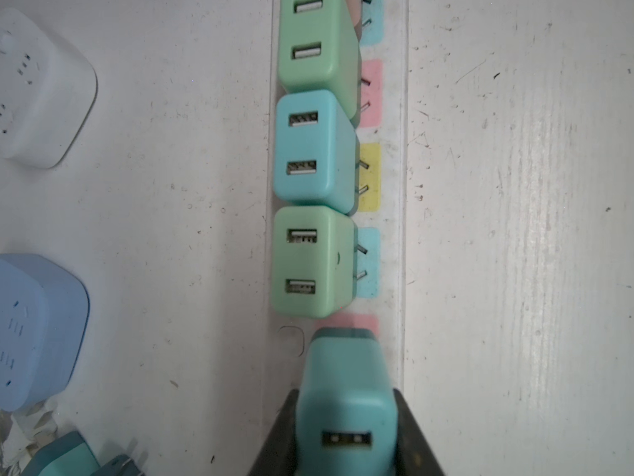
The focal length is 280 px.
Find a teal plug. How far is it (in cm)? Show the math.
Position in the image: (347, 411)
Edges: (296, 412), (397, 412)
Apparent size = 397 - 296 = 101 px
True size ~ 2.5 cm
Depth = focal length * true size / apparent size = 280 * 2.5 / 101 = 6.9 cm
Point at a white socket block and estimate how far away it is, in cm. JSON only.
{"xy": [27, 96], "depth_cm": 21.5}
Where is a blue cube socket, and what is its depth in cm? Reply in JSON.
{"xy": [316, 159], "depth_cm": 10.7}
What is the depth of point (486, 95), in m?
0.16
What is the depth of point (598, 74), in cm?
15.1
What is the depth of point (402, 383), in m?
0.16
